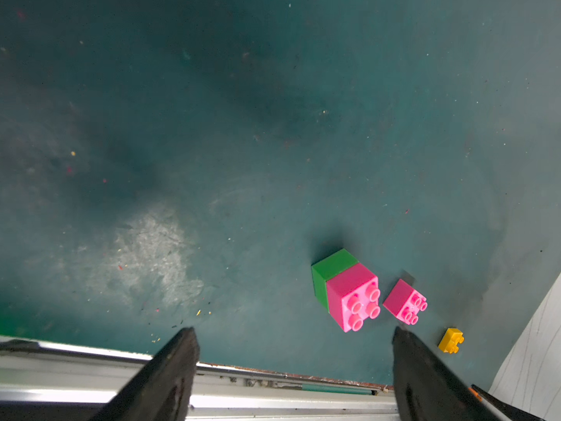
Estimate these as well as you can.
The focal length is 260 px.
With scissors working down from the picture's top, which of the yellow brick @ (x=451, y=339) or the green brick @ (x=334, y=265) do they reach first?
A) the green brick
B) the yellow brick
A) the green brick
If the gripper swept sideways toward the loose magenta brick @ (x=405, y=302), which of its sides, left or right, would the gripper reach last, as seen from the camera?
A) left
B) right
B) right
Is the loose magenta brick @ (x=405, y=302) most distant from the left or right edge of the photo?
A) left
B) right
A) left
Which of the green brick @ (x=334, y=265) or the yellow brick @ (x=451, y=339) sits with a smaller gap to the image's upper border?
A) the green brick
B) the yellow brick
A) the green brick
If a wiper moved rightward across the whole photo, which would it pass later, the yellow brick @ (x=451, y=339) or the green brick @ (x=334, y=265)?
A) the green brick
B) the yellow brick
B) the yellow brick
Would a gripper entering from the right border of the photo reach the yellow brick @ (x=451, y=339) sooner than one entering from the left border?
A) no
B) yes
B) yes
